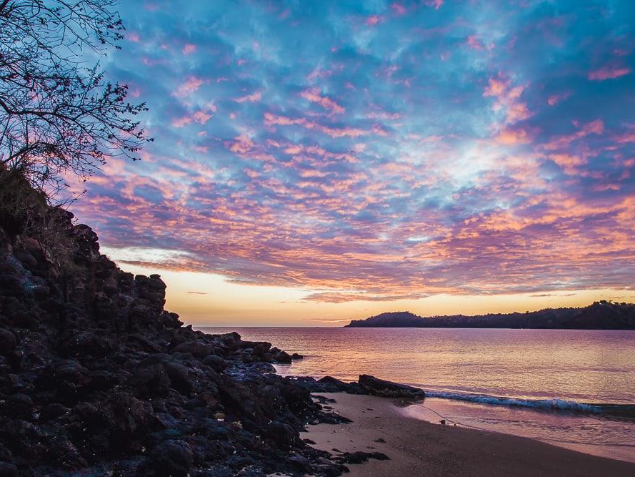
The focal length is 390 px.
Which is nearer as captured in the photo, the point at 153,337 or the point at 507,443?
the point at 507,443

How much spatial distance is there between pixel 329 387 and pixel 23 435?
71.0 feet

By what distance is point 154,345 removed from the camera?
20106 millimetres

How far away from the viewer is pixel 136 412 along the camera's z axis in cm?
841

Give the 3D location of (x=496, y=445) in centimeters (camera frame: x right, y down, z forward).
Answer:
(643, 742, 1402)

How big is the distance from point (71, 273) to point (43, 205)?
971 cm

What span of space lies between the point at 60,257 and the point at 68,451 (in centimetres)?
1666

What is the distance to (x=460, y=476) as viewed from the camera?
1047 cm

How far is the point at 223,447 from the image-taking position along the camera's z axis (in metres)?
9.12

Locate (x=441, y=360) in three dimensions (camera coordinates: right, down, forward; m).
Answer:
(17.26, 16.91, 54.48)

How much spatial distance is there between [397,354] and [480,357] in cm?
1328

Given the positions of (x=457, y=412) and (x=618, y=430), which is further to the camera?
(x=457, y=412)

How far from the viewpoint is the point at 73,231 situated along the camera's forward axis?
1053 inches

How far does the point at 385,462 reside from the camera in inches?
434

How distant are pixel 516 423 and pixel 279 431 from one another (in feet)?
44.9

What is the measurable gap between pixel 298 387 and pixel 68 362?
9.13m

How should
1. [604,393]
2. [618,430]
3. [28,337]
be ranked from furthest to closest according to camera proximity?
[604,393]
[618,430]
[28,337]

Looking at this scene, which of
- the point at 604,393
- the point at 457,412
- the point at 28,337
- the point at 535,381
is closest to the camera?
the point at 28,337

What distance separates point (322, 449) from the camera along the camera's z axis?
1181 centimetres

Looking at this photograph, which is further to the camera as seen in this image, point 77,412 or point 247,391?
point 247,391

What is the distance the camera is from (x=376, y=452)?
11.9m

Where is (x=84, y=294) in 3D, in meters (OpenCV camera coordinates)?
(-12.59, 3.02, 21.65)

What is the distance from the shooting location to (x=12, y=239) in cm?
1660
